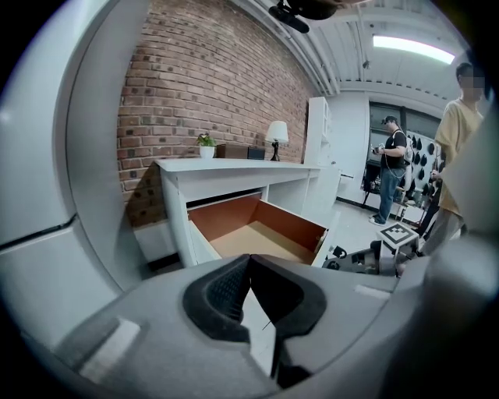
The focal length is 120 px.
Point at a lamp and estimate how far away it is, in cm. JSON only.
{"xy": [277, 129], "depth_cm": 94.5}
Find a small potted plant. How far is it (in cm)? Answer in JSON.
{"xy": [207, 143], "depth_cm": 62.6}
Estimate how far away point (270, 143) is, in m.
1.255
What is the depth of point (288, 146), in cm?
156.4
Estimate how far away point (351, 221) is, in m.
1.611
